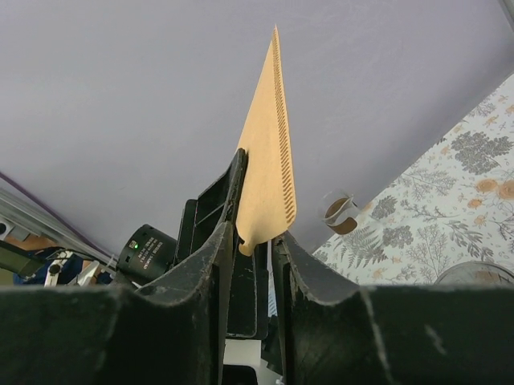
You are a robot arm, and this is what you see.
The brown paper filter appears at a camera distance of 13.4 cm.
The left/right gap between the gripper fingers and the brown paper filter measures 0.7 cm to the right.
